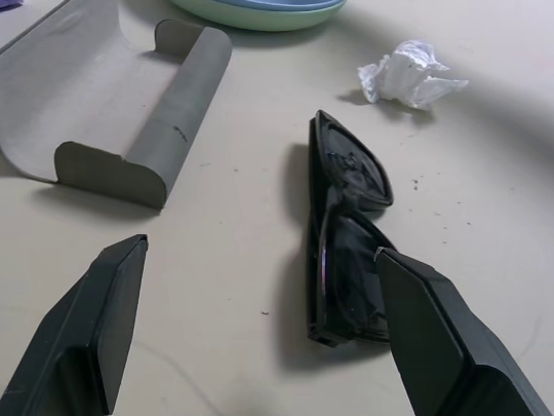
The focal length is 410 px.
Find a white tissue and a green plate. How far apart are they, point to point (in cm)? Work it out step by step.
White tissue: pixel (402, 78), depth ≈ 29.5 cm
Green plate: pixel (222, 12), depth ≈ 32.3 cm
Offset in the image plane ≈ 14.7 cm
Depth offset = 32.3 − 29.5 = 2.8 cm
Straight-line distance = √(offset in the image plane² + depth offset²) = √(14.7² + 2.8²) = 15.0 cm
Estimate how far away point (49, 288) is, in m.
0.173
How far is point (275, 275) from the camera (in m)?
0.193
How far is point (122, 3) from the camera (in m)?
0.350
